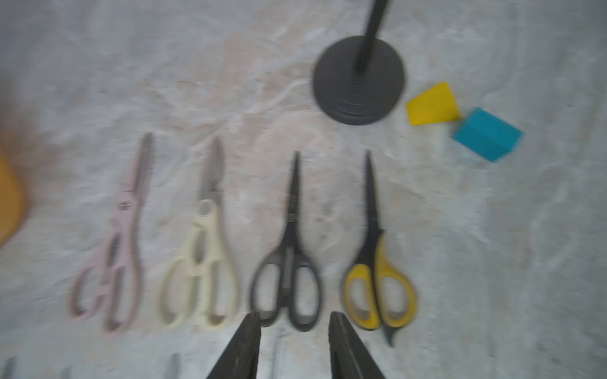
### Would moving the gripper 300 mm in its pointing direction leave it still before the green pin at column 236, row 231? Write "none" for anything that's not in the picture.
none

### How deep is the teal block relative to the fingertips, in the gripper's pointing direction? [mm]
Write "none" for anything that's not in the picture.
In the gripper's forward direction, the gap from the tips to the teal block measures 165 mm.

